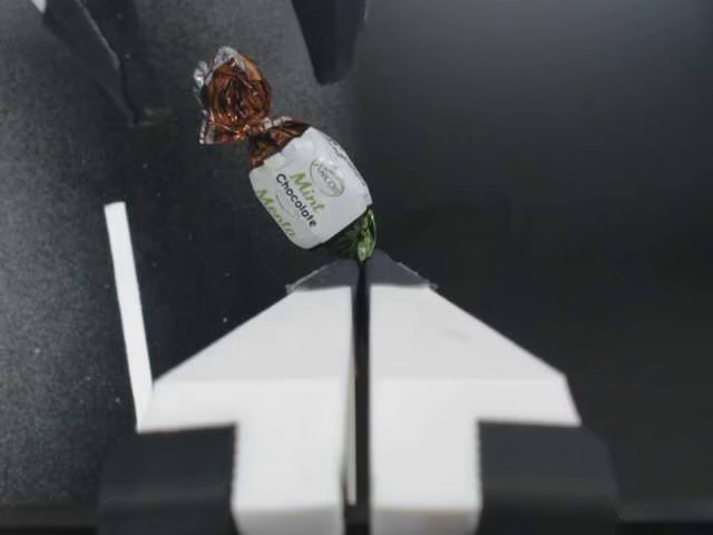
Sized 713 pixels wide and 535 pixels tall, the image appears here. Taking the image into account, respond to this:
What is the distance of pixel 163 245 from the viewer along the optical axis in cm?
31.8

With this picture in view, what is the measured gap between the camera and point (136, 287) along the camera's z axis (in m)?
0.313

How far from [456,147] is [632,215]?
4.29 inches

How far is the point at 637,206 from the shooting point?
391mm

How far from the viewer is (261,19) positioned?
0.340m

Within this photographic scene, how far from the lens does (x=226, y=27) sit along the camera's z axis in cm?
33.5

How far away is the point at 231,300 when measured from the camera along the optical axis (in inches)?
12.74

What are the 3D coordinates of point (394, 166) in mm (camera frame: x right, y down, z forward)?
(21, -55, 352)

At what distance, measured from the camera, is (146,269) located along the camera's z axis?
31.5cm

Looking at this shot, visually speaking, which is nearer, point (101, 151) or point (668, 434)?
point (101, 151)

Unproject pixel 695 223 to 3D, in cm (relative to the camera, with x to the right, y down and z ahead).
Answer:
(19.4, -3.1, 40.1)

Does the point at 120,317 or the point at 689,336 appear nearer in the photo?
the point at 120,317

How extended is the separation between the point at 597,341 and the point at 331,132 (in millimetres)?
178

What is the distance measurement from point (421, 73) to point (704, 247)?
19.0 centimetres

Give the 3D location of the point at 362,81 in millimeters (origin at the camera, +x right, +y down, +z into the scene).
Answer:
(5, -97, 352)

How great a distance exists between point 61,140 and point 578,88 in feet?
0.870

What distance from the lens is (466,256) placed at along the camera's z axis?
1.177 ft

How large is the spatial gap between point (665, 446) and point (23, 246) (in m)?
0.337

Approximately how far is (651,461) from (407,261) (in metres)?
0.174

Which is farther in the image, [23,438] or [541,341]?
[541,341]

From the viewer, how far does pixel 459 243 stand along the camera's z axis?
1.176ft
